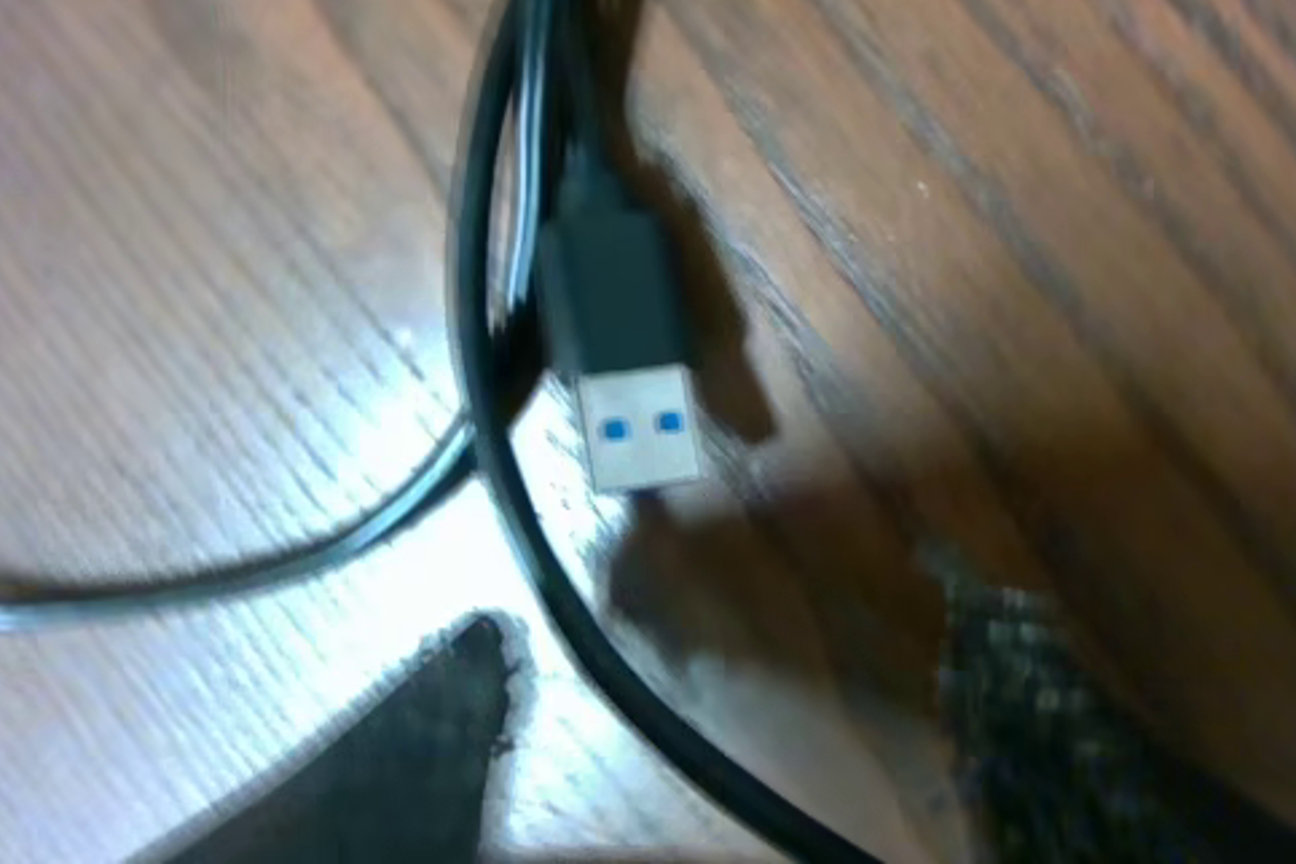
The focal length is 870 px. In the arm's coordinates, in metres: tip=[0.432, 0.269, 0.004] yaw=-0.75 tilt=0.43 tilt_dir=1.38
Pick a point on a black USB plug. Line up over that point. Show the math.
Black USB plug: pixel (613, 315)
Spot straight below the gripper: (736, 658)
Gap right in the picture ≈ -0.011 m
Gap up in the picture ≈ 0.041 m
Picture right, in the arm's axes = (cos(yaw), sin(yaw)) = (cos(-0.75), sin(-0.75)) = (0.732, -0.682)
Picture up, in the arm's axes = (-sin(yaw), cos(yaw)) = (0.682, 0.732)
Move = gap right * picture right + gap up * picture up = -0.011 * (0.732, -0.682) + 0.041 * (0.682, 0.732) = (0.020, 0.038) m
New position = tip + move = (0.432, 0.269) + (0.020, 0.038) = (0.452, 0.307) m
Length of the move = sqrt(0.020^2 + 0.038^2) = 0.043 m
Already lined up (within 0.02 m)? 0.043 >= 0.02, so no
